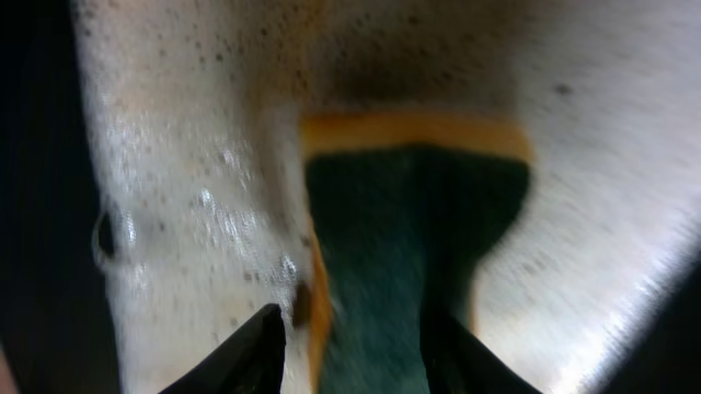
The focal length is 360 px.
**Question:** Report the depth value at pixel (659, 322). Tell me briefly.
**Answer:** Around 0.112 metres.

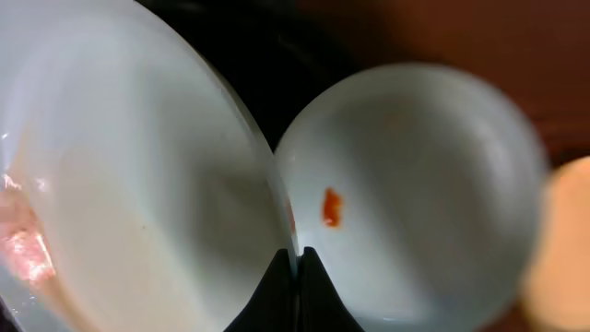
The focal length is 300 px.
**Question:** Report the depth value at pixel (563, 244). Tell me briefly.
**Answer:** Around 0.300 metres.

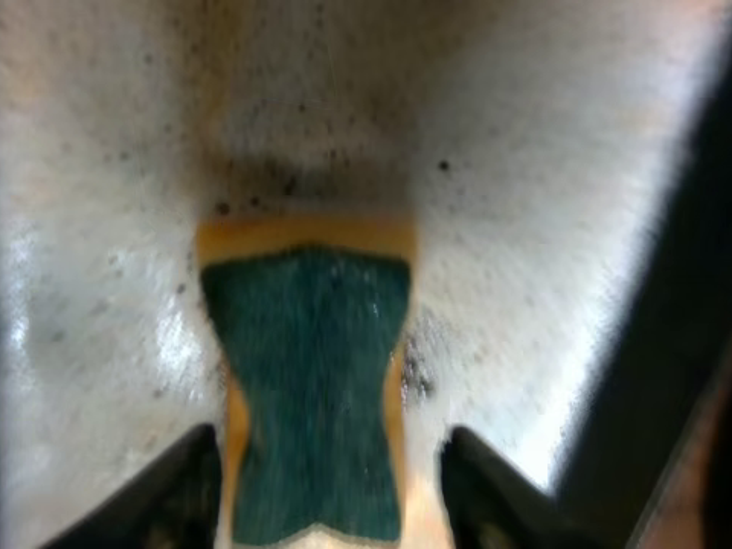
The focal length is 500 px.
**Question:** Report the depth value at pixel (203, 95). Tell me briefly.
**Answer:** Around 0.115 metres.

